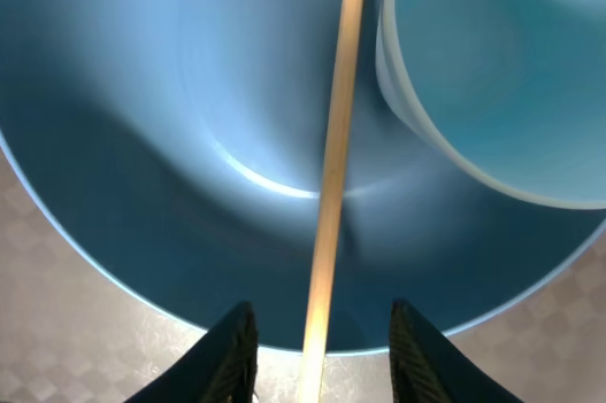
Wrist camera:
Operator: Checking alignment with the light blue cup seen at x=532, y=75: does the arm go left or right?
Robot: Right.
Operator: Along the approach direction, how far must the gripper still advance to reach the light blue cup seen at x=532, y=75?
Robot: Something like 7.1 cm.
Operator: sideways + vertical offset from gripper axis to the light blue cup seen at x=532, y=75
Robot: Go 8.0 cm to the right and 5.4 cm up.
